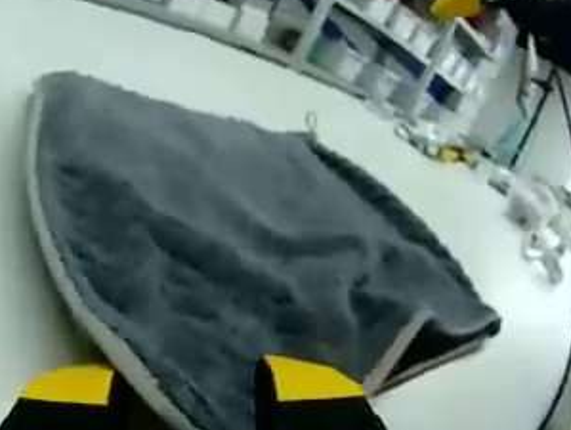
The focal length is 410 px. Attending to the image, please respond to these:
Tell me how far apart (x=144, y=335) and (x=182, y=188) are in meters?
0.128

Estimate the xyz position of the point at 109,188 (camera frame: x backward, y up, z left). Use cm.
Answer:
(-19.7, 1.3, 9.1)

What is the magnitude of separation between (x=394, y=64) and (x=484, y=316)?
169.93 inches

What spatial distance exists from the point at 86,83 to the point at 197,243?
0.671ft

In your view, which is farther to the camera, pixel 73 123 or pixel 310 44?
pixel 310 44

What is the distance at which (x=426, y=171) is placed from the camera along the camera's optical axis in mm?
926

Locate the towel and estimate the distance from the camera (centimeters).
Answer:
(216,236), 22.2 centimeters

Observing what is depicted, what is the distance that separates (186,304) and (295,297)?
0.059m

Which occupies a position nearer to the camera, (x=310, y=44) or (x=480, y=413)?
(x=480, y=413)

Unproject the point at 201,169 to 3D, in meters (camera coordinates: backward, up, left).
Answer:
(-0.287, 0.033, 0.060)

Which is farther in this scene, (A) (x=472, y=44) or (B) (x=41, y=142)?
(A) (x=472, y=44)

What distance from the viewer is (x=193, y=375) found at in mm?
140

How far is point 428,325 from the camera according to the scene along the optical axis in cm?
22.7

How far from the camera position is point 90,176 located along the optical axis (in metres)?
0.196

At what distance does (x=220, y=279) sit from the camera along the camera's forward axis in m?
0.193

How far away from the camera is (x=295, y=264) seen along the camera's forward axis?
9.35 inches

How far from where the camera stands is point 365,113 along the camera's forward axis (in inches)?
51.99

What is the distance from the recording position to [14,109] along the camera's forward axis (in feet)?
0.801
